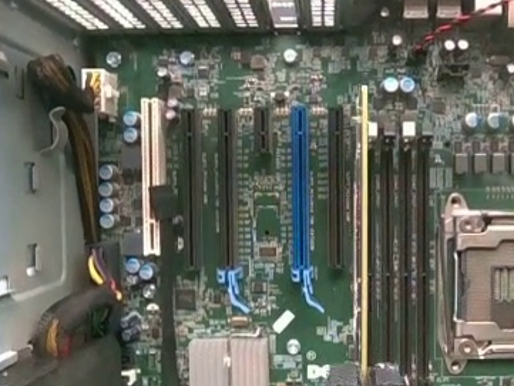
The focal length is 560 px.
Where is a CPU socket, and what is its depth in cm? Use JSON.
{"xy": [504, 262], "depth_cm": 31.6}
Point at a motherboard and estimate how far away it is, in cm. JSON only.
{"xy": [437, 211], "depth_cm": 31.8}
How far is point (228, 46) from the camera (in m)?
0.316
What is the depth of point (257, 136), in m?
0.309
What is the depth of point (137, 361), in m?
0.322
